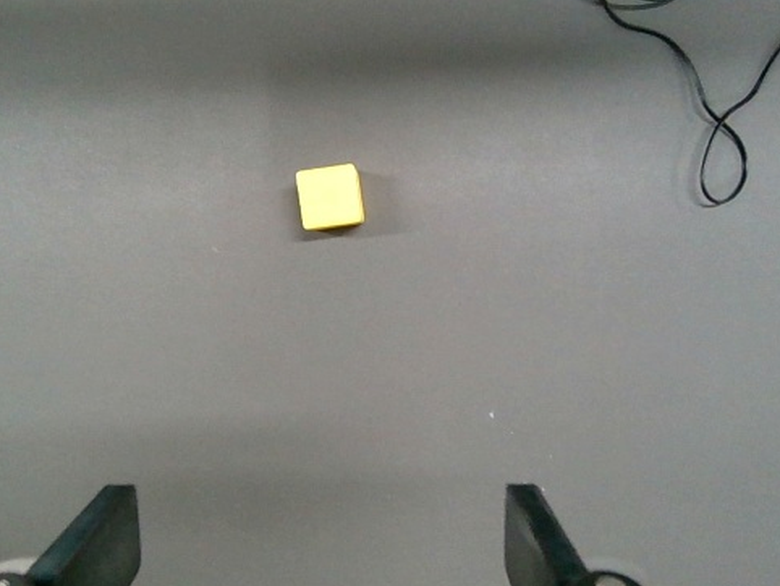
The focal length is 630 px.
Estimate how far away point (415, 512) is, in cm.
59.1
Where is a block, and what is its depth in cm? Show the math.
Pixel: (330, 190)
Endpoints: (300, 201), (361, 193)
Size in pixels = √((361 − 300)² + (201 − 193)²) = 62 px
Real size ≈ 5.2 cm
Distance = focal length × real size ÷ size in pixels = 630 × 5.2 ÷ 62 = 52.8 cm
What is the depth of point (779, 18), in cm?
53.7
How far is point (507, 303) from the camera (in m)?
0.57
